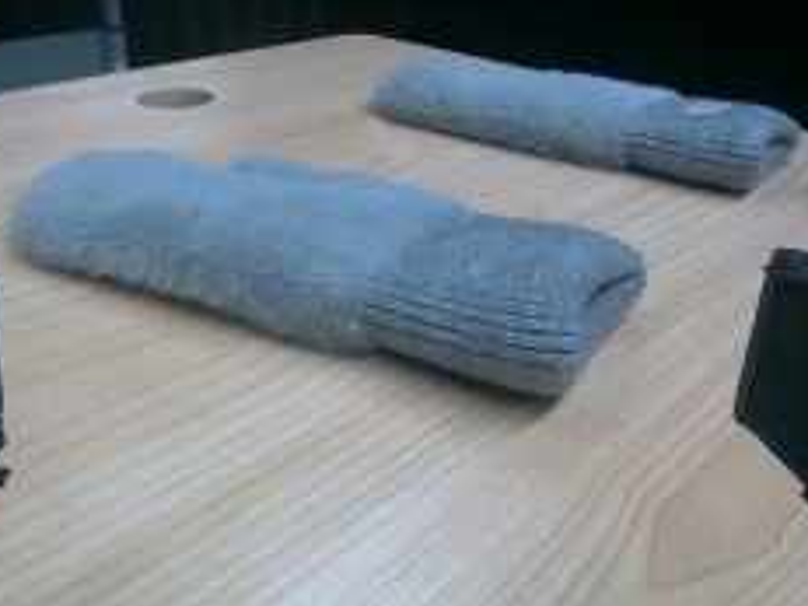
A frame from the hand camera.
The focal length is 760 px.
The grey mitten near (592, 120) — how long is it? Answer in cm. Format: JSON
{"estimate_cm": 21.0}

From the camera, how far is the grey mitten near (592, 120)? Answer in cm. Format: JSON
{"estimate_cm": 37.9}

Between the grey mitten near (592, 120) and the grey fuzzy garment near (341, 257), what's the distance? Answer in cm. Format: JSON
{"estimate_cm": 20.9}

